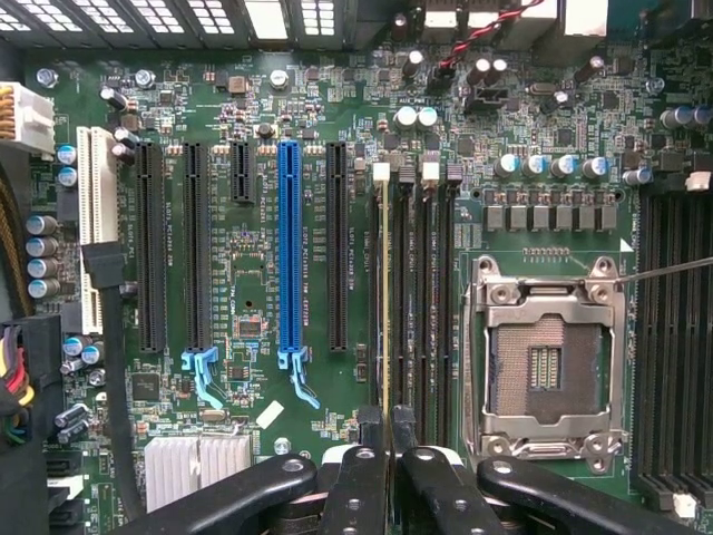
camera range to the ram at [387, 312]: 0.177 m.
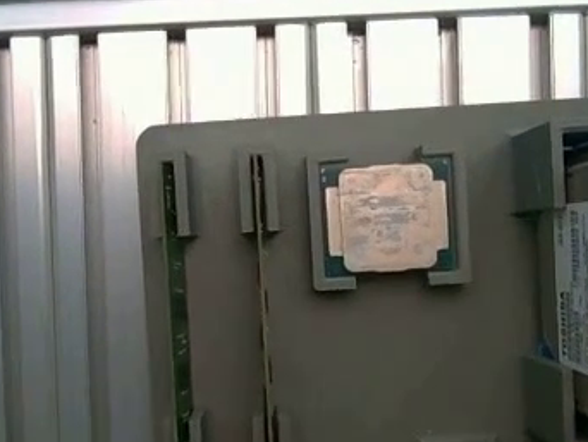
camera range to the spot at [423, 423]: 0.294 m.
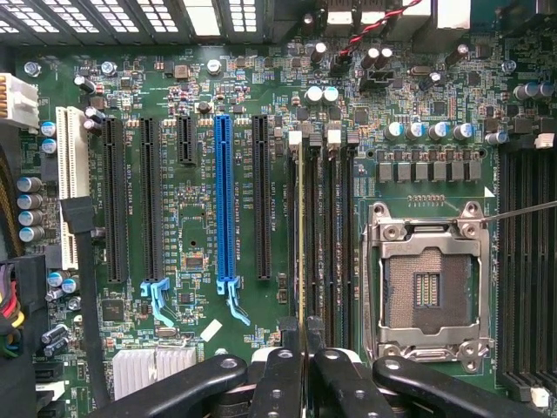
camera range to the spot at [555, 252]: 0.203 m.
